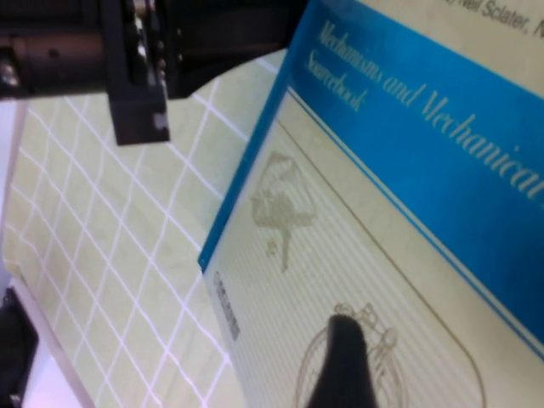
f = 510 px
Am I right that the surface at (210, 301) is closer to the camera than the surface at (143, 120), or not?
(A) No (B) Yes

A

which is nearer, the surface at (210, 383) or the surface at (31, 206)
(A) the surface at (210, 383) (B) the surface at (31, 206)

A

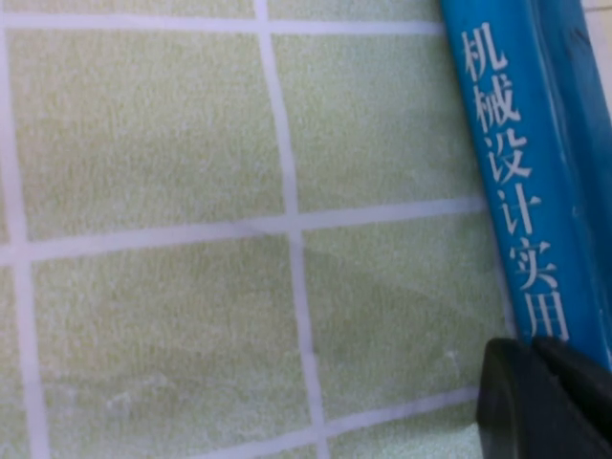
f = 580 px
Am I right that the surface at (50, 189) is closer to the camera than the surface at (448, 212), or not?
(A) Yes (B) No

A

